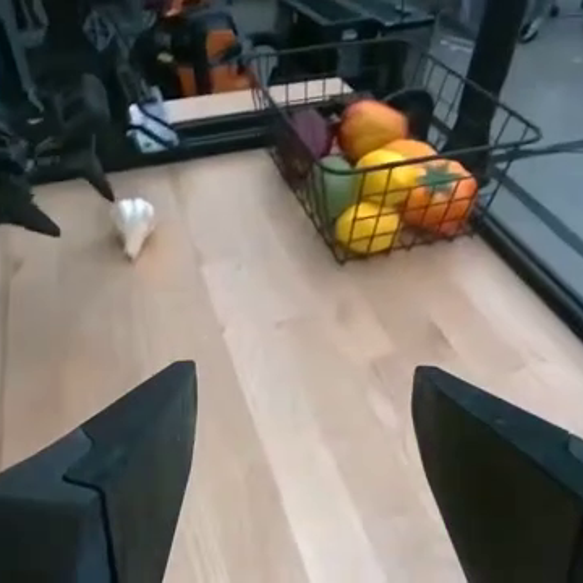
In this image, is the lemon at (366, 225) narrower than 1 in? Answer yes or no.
No.

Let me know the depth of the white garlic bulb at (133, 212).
That's 54.3 cm.

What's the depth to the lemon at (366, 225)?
I'd estimate 51.8 cm.

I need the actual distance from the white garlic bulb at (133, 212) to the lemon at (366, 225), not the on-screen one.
Somewhere around 23.9 cm.

